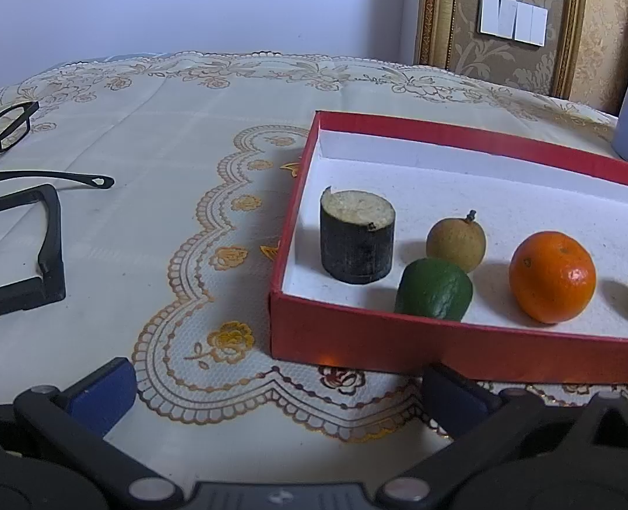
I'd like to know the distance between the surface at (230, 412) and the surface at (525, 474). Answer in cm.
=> 10.3 cm.
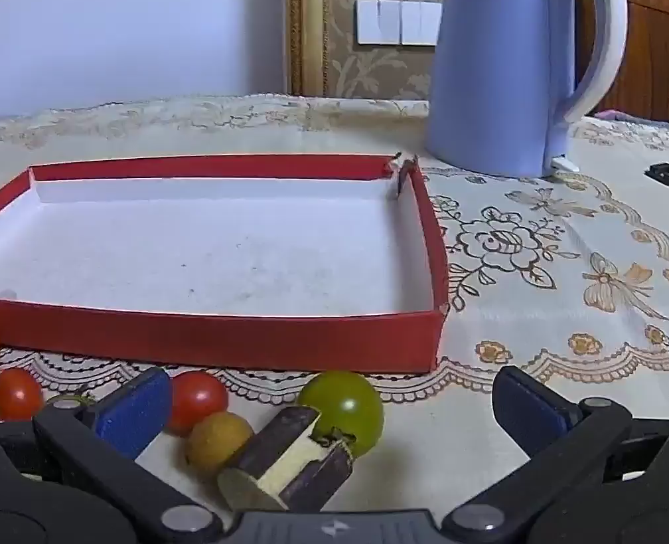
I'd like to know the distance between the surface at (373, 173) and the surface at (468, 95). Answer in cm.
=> 13.4 cm.
